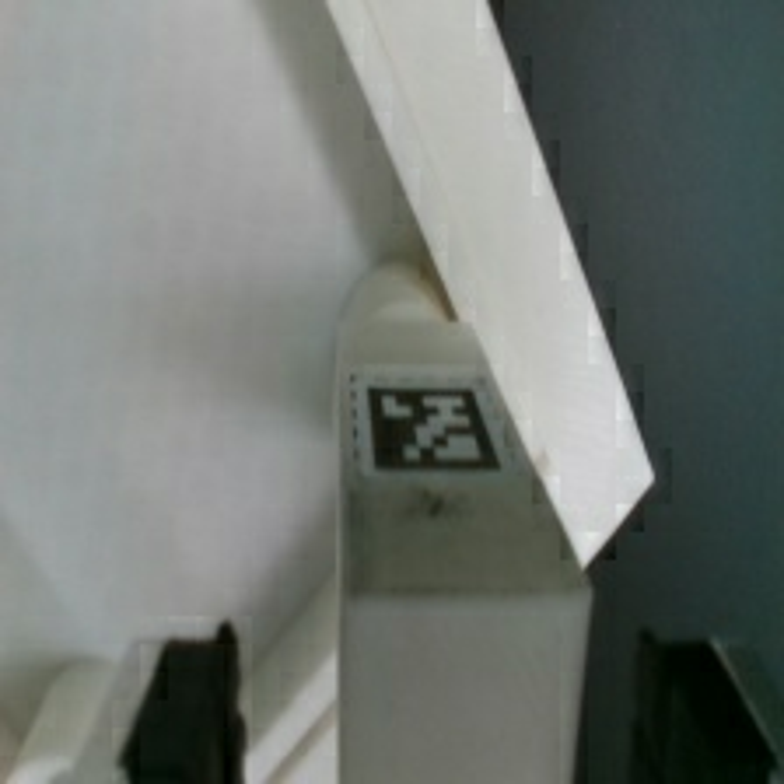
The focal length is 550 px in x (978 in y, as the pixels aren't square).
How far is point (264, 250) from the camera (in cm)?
14.7
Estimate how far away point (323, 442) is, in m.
0.16
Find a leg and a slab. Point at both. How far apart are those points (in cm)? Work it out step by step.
Leg: pixel (449, 526), depth ≈ 7.5 cm
Slab: pixel (159, 281), depth ≈ 14.6 cm
Difference in the image plane ≈ 7.5 cm
Depth difference = 14.6 − 7.5 = 7.1 cm
Straight-line distance = √(difference in the image plane² + depth difference²) = √(7.5² + 7.1²) = 10.3 cm
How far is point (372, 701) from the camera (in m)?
0.07
